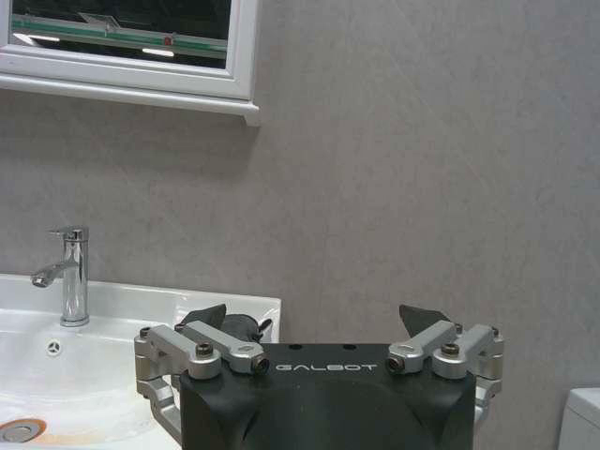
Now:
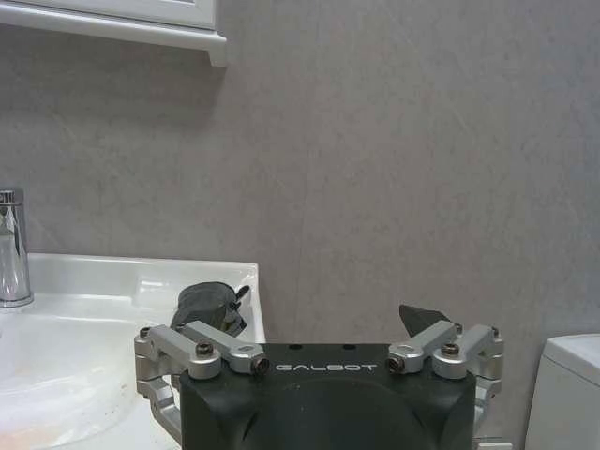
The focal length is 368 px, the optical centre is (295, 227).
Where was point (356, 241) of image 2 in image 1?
[373, 282]
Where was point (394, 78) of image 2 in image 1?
[410, 134]
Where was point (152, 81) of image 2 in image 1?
[197, 138]
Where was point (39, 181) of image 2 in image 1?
[101, 220]
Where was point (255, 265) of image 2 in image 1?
[278, 301]
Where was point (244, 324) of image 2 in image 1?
hidden
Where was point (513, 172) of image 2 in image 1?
[528, 222]
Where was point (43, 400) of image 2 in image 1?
[91, 409]
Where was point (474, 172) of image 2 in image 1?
[489, 221]
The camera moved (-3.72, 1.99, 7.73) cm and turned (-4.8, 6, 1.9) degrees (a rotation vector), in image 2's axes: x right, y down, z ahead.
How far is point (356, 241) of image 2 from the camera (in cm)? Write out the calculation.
In image 1: (373, 282)
Lens distortion: small
Without the rotation = (373, 282) rotated by (4.8, -6, -1.9) degrees = (334, 248)
Disparity in x = 334 - 356 = -22 px
Pixels from centre = 334 - 295 = 39 px
Depth = (focal length * move right - pixels from centre * move ahead) / disparity = (368 * (-3.72) - 39 * 7.73) / (-22) = (-1368.96 - 301.47) / (-22) = -1670.43 / (-22) = 75.9 cm
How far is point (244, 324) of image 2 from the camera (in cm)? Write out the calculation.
In image 1: hidden, so can't triangulate
Depth by eye: about 52.5 cm
